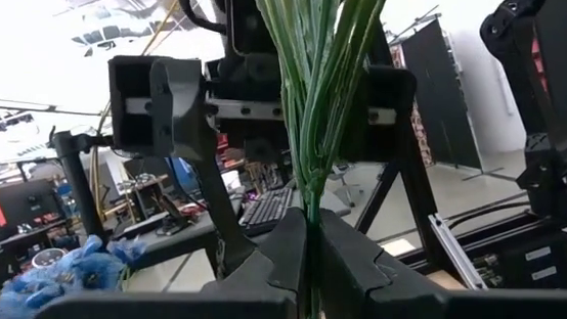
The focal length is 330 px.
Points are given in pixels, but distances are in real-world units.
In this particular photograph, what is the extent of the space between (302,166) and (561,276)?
2.442 feet

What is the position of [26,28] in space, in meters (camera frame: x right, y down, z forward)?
(-2.465, -1.260, 3.135)

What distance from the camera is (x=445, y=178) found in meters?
4.028

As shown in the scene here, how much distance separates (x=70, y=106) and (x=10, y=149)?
1.227 meters

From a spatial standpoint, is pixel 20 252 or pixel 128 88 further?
pixel 20 252

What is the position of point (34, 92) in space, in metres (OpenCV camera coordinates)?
(-2.839, -0.764, 3.721)

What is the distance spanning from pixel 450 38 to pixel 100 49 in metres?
4.078

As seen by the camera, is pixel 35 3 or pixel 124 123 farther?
pixel 35 3

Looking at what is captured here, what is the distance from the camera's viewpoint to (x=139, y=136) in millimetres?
210

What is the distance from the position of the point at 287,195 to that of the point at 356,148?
44.03 inches

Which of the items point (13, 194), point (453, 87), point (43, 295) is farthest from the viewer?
point (453, 87)

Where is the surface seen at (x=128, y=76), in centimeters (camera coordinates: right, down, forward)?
(-9.5, -5.1, 20.2)

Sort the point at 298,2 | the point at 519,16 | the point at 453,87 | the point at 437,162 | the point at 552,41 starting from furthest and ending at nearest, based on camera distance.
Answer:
the point at 437,162, the point at 453,87, the point at 552,41, the point at 519,16, the point at 298,2

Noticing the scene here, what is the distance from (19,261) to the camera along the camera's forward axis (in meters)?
3.215

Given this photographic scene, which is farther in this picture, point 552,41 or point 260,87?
point 552,41

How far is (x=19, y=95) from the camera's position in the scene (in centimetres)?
365.8

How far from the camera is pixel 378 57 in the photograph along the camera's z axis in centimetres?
53.5

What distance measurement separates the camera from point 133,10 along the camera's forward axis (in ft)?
11.584

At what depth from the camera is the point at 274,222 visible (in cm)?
99.1

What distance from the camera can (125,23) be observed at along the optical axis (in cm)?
358.6

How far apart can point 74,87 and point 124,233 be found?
3.630 meters

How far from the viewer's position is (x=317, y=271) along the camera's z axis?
0.094 metres

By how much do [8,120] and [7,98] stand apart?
119.4 cm
